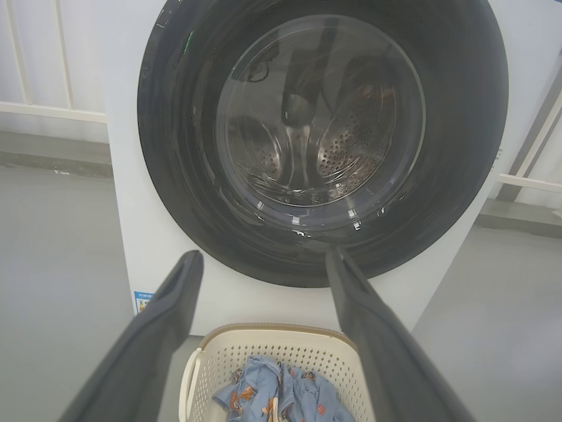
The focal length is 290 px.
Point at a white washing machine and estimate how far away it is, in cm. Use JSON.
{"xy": [312, 115], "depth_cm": 40.7}
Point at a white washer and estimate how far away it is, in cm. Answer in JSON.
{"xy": [240, 299], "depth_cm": 51.8}
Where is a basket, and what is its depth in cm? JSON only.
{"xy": [315, 349], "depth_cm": 50.1}
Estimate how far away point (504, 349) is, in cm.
67.1
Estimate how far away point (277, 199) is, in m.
0.455
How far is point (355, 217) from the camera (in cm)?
46.1
